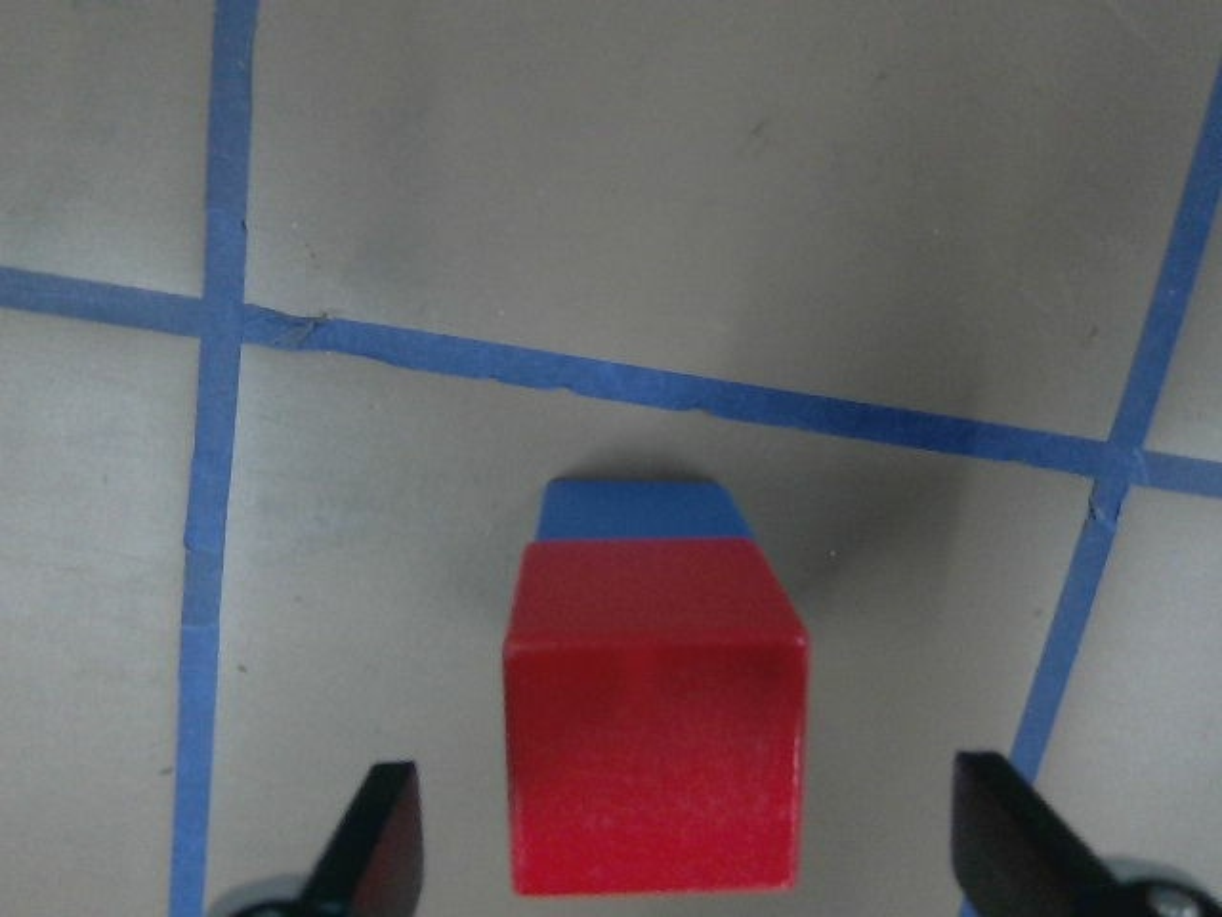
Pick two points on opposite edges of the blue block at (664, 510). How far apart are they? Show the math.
Real size ~ 4.8 cm
Edges: (541, 510), (737, 510)
Size in the image = 737 - 541 = 196 px
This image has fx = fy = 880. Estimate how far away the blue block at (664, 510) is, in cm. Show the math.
Depth = focal length * real size / size in the image = 880 * 4.8 / 196 = 21.6 cm
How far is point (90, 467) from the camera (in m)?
0.23
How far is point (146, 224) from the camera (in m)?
0.21
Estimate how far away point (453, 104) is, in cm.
21.1
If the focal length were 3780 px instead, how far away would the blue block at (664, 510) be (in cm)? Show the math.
Depth = focal length * real size / size in the image = 3780 * 4.8 / 196 = 92.6 cm
